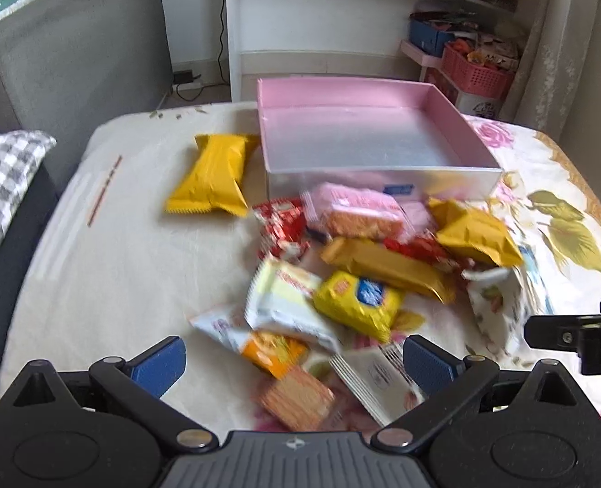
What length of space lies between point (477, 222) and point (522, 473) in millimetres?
229

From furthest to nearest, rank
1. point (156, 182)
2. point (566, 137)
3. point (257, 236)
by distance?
point (566, 137) > point (156, 182) > point (257, 236)

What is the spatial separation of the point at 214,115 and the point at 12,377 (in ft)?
1.261

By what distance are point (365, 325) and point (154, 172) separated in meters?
0.276

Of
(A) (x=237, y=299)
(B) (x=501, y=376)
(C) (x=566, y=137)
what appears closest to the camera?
(B) (x=501, y=376)

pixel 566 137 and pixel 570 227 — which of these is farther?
pixel 566 137

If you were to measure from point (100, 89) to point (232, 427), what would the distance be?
0.656m

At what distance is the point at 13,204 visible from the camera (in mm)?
277

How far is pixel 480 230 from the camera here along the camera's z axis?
23.6 centimetres

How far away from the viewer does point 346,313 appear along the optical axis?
0.752 ft

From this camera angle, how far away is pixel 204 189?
0.293 metres

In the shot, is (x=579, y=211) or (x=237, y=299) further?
(x=579, y=211)

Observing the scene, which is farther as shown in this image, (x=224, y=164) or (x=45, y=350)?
(x=224, y=164)

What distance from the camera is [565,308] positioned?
266mm

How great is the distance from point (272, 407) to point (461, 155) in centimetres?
36.3

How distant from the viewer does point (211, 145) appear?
1.034ft

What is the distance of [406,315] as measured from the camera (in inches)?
10.23

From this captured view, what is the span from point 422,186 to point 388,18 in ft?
3.620

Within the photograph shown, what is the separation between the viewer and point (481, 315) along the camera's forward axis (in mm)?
243

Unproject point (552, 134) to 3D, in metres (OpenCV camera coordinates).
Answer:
(0.794, -0.357, 0.817)

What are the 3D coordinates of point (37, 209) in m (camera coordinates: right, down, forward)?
(-0.359, -0.052, 0.363)

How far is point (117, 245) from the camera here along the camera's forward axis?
0.288m

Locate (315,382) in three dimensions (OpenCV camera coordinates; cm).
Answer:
(1.0, 8.9, 20.6)
